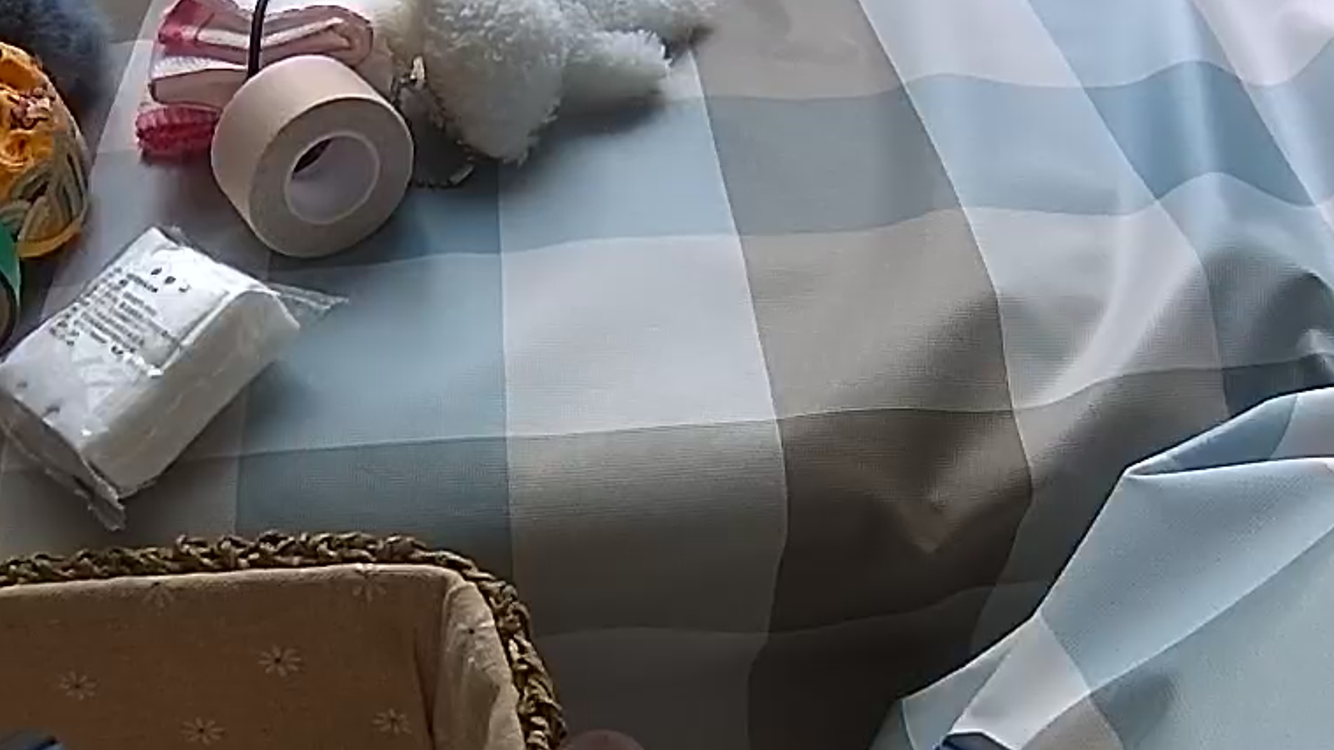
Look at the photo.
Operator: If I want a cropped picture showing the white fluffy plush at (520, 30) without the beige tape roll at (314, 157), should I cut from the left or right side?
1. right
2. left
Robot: 2
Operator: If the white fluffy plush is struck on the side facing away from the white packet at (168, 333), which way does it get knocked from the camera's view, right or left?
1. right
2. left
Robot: 2
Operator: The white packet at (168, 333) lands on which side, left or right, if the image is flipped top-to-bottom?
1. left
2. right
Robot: 1
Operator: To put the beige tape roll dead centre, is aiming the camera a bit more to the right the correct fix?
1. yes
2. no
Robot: 2
